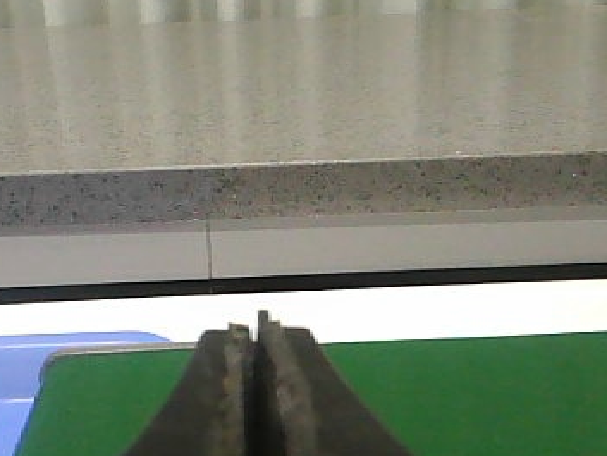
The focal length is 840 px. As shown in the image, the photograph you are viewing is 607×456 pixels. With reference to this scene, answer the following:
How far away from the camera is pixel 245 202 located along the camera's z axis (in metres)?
0.562

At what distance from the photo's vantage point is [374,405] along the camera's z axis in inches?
13.78

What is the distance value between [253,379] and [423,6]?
1036 millimetres

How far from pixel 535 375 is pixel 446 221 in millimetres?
223

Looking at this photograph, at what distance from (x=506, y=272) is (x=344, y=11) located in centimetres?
57.5

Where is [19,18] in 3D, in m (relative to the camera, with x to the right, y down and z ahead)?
(-0.360, -0.266, 1.045)

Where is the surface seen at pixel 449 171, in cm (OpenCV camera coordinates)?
(9.6, -3.8, 56.2)

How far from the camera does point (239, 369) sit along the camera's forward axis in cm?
10.1

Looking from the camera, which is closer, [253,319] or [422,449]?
[422,449]

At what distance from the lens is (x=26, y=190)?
54.7cm

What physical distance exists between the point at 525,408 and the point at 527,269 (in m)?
0.269

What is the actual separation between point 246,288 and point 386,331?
0.111 metres

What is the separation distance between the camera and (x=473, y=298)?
568 millimetres

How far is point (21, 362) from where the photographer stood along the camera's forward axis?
1.521ft

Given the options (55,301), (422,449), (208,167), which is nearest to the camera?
(422,449)

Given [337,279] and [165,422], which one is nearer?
[165,422]

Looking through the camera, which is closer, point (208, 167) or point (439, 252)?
point (208, 167)

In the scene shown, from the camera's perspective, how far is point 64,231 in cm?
56.3

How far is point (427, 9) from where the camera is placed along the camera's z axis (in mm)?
1088

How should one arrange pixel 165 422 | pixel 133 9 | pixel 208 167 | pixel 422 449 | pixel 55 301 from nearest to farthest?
pixel 165 422 → pixel 422 449 → pixel 208 167 → pixel 55 301 → pixel 133 9

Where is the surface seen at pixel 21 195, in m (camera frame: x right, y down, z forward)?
(-0.187, -0.022, 0.548)

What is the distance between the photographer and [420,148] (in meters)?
0.575
